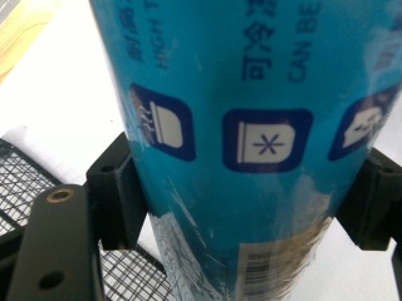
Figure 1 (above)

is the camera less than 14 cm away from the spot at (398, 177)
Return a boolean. True
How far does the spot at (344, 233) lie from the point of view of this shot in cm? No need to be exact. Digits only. 28
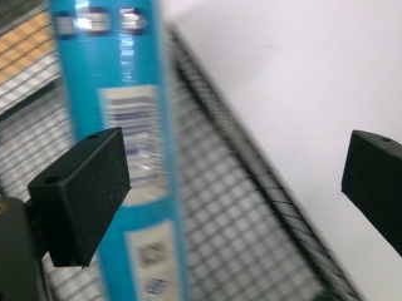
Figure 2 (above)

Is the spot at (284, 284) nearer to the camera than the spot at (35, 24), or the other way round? spot at (284, 284)
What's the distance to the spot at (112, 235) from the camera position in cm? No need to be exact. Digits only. 14
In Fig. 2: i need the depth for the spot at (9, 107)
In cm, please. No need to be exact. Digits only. 28
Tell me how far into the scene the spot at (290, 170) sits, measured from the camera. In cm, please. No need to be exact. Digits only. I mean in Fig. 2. 24
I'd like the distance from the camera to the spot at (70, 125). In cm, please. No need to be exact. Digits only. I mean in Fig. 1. 31
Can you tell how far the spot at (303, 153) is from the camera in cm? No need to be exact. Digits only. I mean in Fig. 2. 24
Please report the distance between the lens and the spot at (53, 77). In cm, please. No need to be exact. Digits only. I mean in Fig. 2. 28
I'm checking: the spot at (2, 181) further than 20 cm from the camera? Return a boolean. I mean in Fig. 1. True
